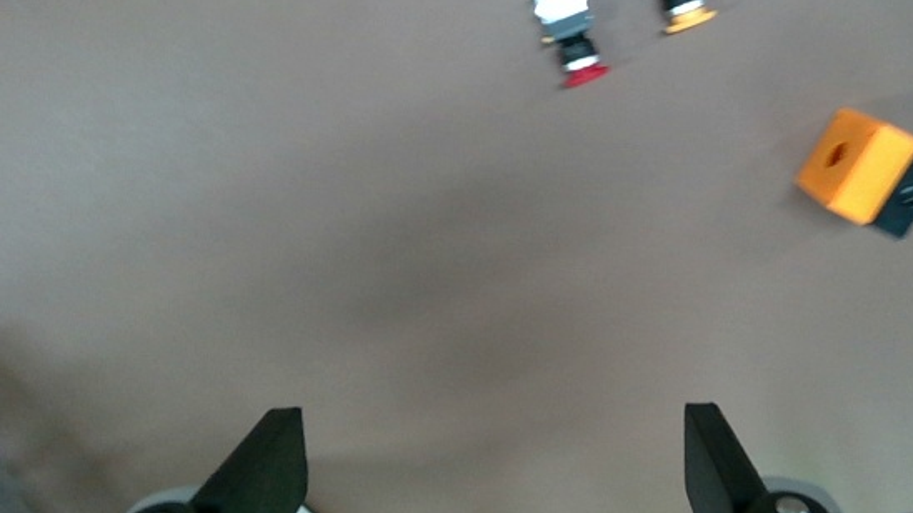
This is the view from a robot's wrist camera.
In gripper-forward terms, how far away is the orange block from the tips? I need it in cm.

31.2

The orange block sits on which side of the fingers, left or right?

right

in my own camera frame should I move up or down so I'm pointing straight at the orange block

up

